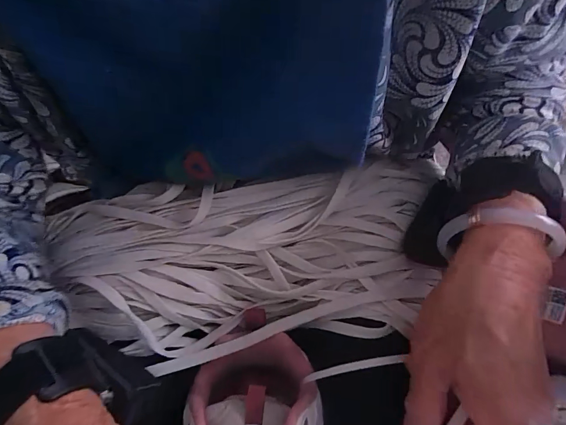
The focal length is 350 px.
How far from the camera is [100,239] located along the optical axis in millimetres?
271

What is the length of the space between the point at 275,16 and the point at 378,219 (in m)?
0.16

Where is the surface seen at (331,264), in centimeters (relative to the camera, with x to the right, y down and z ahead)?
(3.9, 4.2, 27.9)

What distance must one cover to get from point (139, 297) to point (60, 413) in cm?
10.0

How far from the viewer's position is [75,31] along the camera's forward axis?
18.8 cm

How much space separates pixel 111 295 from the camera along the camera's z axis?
9.75 inches

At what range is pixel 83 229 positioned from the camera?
27.9cm

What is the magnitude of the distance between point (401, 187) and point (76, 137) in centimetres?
26.4

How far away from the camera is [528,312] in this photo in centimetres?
18.2

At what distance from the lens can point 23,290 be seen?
192 mm

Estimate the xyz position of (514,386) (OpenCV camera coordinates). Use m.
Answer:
(0.111, 0.084, 0.167)

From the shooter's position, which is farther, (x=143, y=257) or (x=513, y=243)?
(x=143, y=257)

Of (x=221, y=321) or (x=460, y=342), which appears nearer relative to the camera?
(x=460, y=342)

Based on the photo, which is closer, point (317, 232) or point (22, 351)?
point (22, 351)

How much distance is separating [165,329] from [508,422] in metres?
0.22

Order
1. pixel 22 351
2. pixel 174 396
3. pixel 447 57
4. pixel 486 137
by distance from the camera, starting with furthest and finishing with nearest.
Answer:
1. pixel 174 396
2. pixel 486 137
3. pixel 447 57
4. pixel 22 351

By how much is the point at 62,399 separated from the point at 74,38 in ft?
0.61

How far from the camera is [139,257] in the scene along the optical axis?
260 millimetres

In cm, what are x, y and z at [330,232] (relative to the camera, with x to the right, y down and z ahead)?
(3.7, 1.6, 27.8)

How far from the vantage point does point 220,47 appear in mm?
196

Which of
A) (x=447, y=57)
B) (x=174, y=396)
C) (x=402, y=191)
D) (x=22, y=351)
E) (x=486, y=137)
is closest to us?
(x=22, y=351)

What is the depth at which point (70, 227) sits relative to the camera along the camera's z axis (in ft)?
0.92

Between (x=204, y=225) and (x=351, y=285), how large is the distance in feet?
0.41
